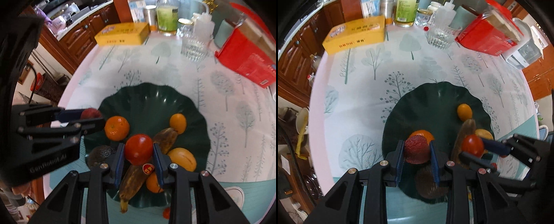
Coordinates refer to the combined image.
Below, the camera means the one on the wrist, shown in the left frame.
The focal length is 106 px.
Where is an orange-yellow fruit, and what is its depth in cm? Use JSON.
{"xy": [183, 158], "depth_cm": 13.1}
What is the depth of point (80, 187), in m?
0.062
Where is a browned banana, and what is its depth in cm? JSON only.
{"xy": [133, 179], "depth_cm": 14.6}
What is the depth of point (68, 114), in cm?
12.1
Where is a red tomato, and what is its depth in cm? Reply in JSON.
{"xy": [139, 149], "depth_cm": 10.6}
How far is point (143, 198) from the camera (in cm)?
15.4
